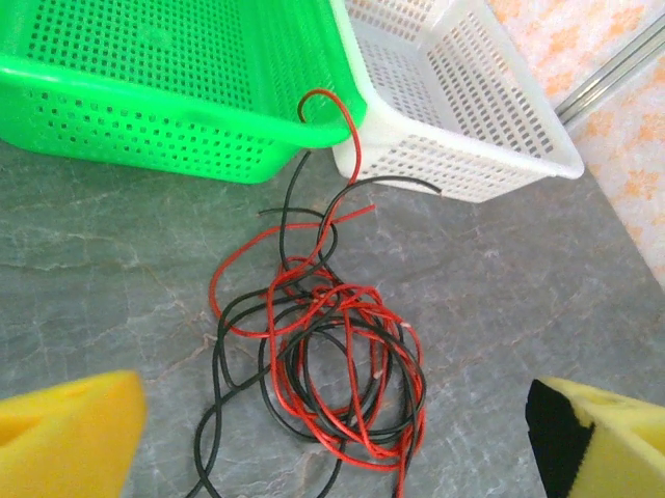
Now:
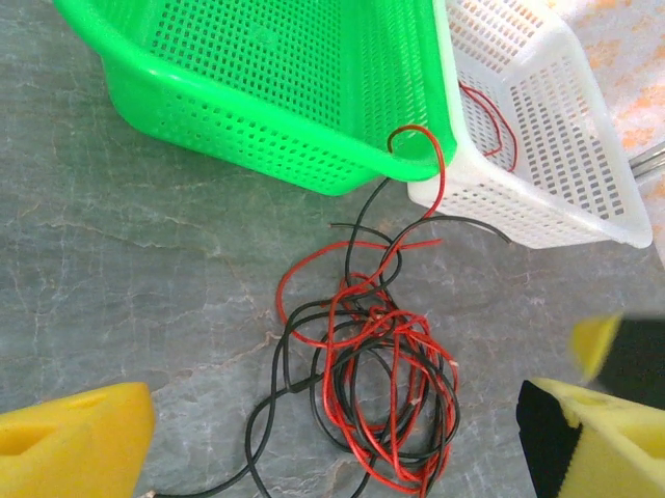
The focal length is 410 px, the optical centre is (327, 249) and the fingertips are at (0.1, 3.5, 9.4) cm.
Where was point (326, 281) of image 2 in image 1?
[263, 271]
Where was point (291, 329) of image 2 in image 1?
[227, 325]
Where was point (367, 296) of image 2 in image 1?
[307, 277]
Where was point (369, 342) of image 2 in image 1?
[315, 323]
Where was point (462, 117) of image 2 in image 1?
[367, 77]
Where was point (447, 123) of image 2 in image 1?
[353, 86]
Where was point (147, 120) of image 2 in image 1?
[26, 134]
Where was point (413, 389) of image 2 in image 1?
[375, 364]
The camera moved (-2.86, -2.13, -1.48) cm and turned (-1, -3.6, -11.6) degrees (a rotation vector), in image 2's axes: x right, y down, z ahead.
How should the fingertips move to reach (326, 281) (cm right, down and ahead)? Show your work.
Same point in image 1: (263, 271)
Lens distortion: small
Corrected for the turn = (263, 271) rotated by (1, 3.6, 11.6) degrees = (287, 253)
Parallax in x = 287 - 326 = -39 px
Pixels from centre = 287 - 327 = -40 px
Depth = (focal length * move right - pixels from centre * move ahead) / parallax = (410 * (-2.86) - (-40) * (-1.48)) / (-39) = (-1172.6 - 59.2) / (-39) = -1231.8 / (-39) = 31.6 cm
Right of the camera = (x - centre x) * depth / focal length = (326 - 327) * 31.6 / 410 = -0.1 cm
Down from the camera = (y - centre y) * depth / focal length = (281 - 249) * 31.6 / 410 = 2.5 cm
From the fingertips = (right, down, depth) - fingertips = (-0.1, 2.5, 31.6) - (0.1, 3.5, 9.4) = (-0.2, -1.0, 22.2) cm
Between the fingers? no
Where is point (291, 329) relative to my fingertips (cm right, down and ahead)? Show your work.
Same point in image 1: (227, 325)
Lens distortion: small
Corrected for the turn = (227, 325) rotated by (1, 3.6, 11.6) degrees = (242, 298)
Parallax in x = 242 - 291 = -49 px
Pixels from centre = 242 - 327 = -85 px
Depth = (focal length * move right - pixels from centre * move ahead) / parallax = (410 * (-2.86) - (-85) * (-1.48)) / (-49) = (-1172.6 - 125.8) / (-49) = -1298.4 / (-49) = 26.5 cm
Right of the camera = (x - centre x) * depth / focal length = (291 - 327) * 26.5 / 410 = -2.3 cm
Down from the camera = (y - centre y) * depth / focal length = (329 - 249) * 26.5 / 410 = 5.2 cm
From the fingertips = (right, down, depth) - fingertips = (-2.3, 5.2, 26.5) - (0.1, 3.5, 9.4) = (-2.4, 1.7, 17.1) cm
Between the fingers? no
